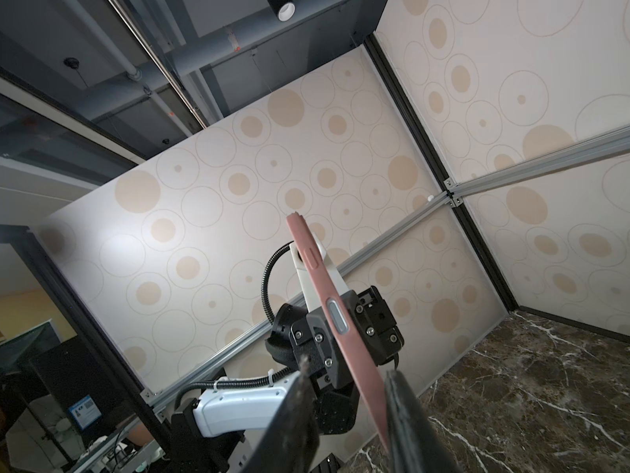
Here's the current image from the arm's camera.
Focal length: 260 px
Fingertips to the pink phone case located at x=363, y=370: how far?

Approx. 21 millimeters.

